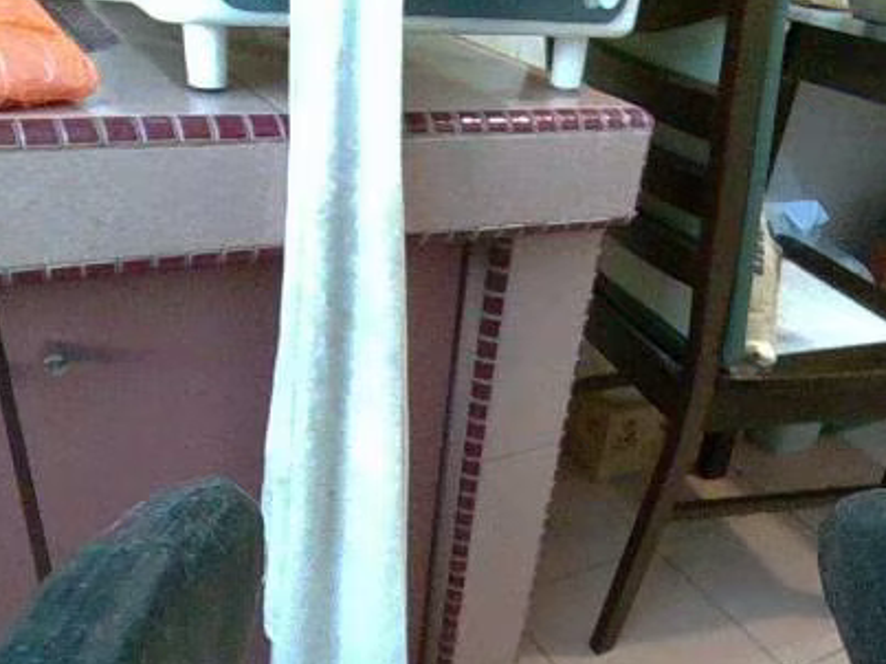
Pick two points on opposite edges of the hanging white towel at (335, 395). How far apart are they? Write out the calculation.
Real size ≈ 8.6 cm
Edges: (273, 394), (407, 397)
Size in the image = √((407 - 273)² + (397 - 394)²) = 134 px
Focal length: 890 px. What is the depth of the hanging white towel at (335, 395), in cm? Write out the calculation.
Depth = focal length · real size / size in the image = 890 · 8.6 / 134 = 57.1 cm
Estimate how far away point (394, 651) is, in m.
0.660
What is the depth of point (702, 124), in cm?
81.4
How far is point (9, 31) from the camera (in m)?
0.452
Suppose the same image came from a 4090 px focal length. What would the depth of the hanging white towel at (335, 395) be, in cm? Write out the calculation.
Depth = focal length · real size / size in the image = 4090 · 8.6 / 134 = 262.5 cm
